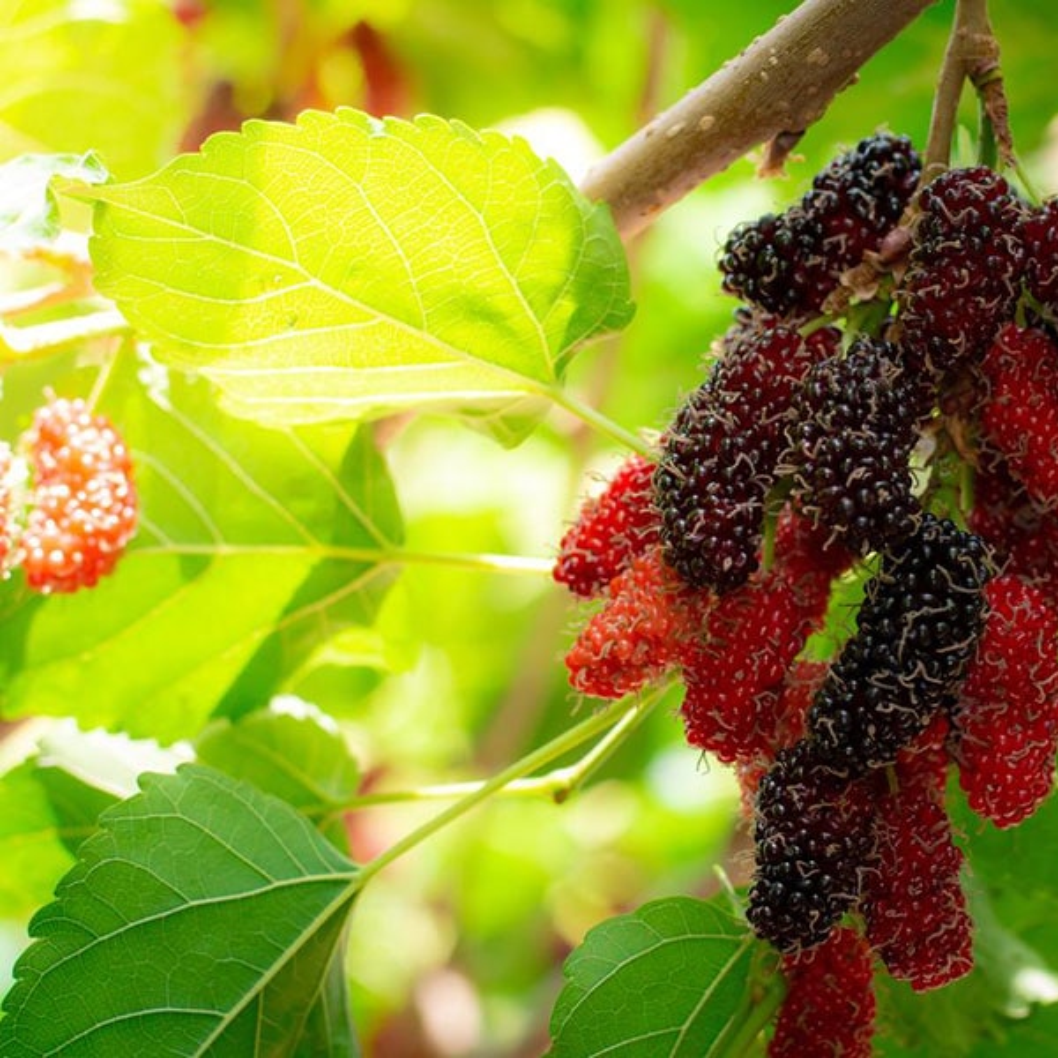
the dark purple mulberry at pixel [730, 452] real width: 11 mm.
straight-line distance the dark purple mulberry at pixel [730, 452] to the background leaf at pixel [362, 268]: 45 mm.
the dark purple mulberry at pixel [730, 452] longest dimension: 27 mm.
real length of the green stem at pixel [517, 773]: 38 mm.
